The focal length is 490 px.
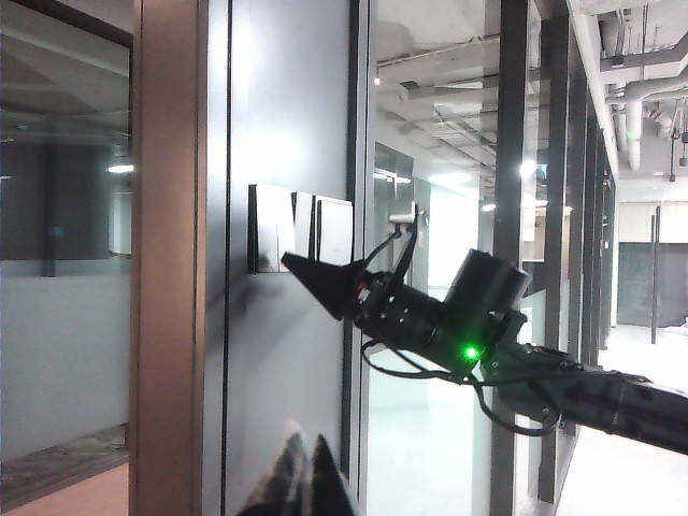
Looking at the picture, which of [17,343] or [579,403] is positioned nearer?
[579,403]

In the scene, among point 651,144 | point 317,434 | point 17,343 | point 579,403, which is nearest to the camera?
point 579,403

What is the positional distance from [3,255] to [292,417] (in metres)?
2.598

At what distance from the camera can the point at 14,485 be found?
254.4cm

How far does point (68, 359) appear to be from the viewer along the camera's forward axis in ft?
9.212

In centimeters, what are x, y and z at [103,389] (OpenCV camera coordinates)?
(-152.2, 79.6, 299.5)

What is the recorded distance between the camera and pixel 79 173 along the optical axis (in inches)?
111.07

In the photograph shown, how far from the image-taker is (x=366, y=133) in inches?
26.33

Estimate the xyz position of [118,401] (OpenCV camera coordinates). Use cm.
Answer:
(-147.2, 89.4, 308.3)

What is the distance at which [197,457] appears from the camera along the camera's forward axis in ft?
1.408

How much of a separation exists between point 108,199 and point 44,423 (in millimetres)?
1313

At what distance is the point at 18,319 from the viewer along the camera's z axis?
2.575 meters

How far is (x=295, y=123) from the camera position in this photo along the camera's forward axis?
0.553m

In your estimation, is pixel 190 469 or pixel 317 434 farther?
pixel 317 434

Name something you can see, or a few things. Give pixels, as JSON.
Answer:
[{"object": "pale three-rocker switch panel", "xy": [306, 226]}]

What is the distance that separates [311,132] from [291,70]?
0.072m

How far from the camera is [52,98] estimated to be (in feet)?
8.804

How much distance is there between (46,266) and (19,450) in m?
0.987
